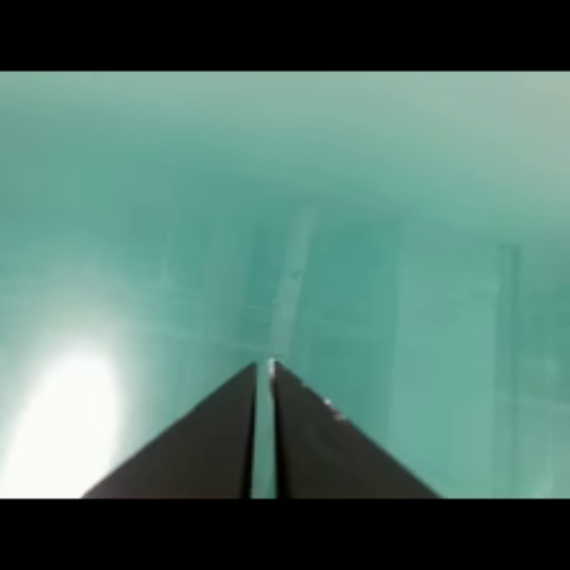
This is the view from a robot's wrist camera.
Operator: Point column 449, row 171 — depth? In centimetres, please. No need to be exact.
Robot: About 48cm from the camera.
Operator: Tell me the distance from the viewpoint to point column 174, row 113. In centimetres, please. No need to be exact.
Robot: That's 45cm.
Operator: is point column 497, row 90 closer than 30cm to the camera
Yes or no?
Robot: no
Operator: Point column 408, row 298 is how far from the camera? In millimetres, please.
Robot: I'd say 432mm.
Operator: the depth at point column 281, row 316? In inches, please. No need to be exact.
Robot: About 16in from the camera.
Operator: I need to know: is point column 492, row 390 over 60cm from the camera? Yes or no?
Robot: no
